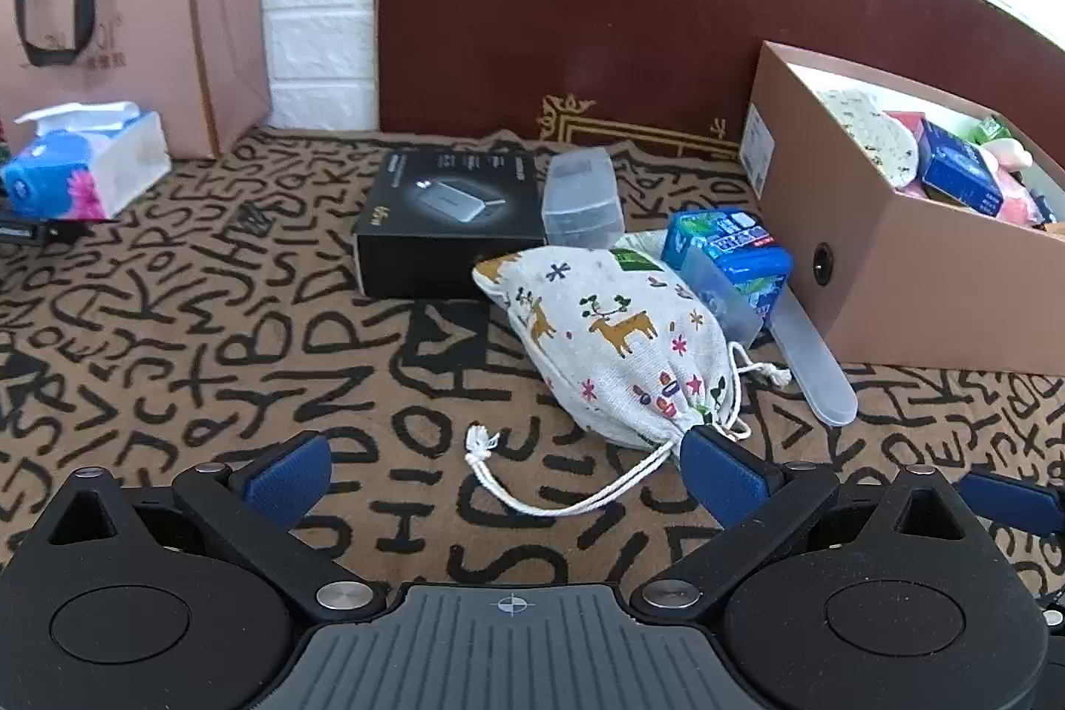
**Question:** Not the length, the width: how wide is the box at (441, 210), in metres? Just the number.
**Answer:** 0.100

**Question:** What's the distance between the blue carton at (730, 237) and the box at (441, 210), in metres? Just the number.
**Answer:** 0.157

